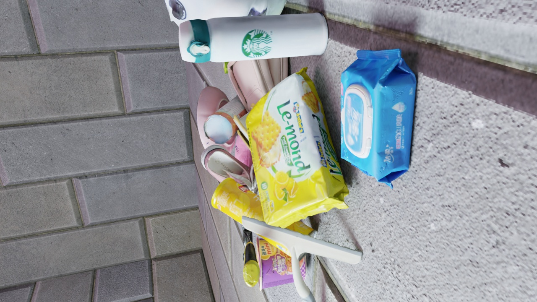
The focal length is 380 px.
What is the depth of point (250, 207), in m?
0.731
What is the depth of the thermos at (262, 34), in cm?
58.8
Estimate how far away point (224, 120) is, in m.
0.890
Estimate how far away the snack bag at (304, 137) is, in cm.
65.0
